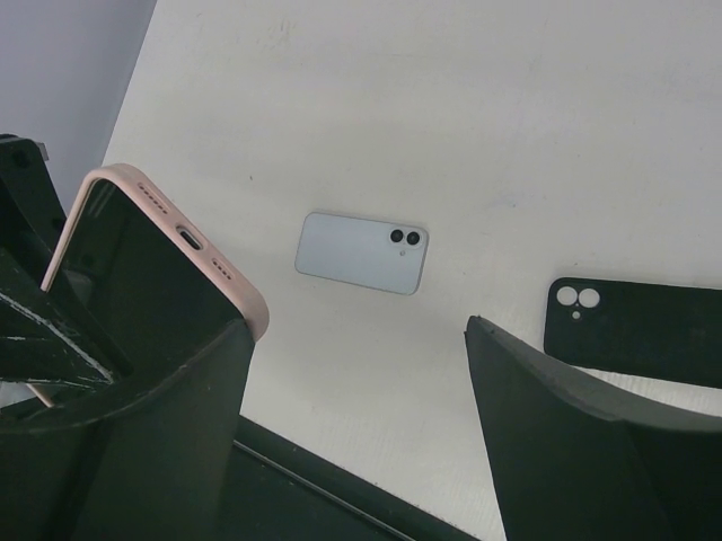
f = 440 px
How far off is the pink-cased phone located at 124,175 from the hand's fingertips, in inches?
Answer:
around 3.7 inches
